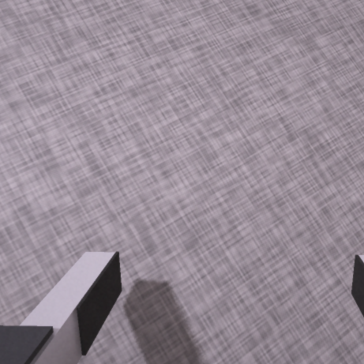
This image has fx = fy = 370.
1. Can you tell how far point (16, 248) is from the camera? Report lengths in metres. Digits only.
0.166
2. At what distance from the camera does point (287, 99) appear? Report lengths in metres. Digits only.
0.196
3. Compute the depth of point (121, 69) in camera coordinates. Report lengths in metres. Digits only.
0.193
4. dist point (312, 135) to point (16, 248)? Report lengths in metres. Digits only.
0.148
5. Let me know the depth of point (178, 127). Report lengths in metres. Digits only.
0.186
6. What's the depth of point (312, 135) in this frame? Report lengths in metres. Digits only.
0.190
